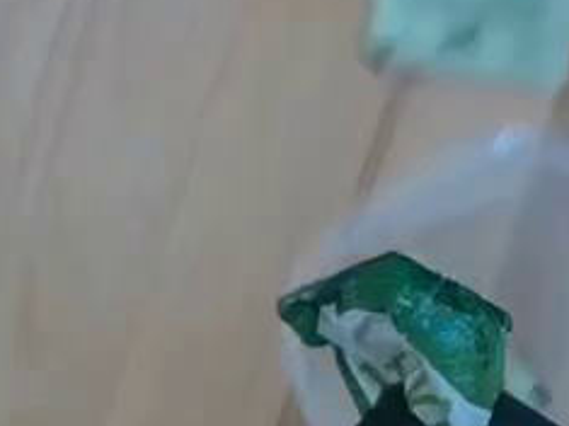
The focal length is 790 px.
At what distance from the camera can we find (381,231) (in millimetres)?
226

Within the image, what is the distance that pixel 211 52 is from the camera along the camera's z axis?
0.228 m

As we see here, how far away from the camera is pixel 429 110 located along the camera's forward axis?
0.748ft

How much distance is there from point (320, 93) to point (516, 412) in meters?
0.150

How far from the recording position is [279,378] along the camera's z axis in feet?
0.734

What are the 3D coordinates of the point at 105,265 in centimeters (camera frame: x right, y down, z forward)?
(-4.9, 1.5, 22.5)

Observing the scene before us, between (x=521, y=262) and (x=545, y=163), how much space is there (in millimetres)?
30

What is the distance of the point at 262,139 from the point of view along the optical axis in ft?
0.745

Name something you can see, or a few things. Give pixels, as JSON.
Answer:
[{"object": "crumpled green-and-white paper sachet", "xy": [407, 342]}]

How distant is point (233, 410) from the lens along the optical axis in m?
0.223

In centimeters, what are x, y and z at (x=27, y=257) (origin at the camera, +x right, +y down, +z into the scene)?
(-7.0, 1.3, 22.5)

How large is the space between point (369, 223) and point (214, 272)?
0.152 feet

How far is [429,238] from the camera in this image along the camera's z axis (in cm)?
22.6

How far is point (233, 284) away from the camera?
0.225 m

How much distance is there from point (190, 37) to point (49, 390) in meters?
0.107
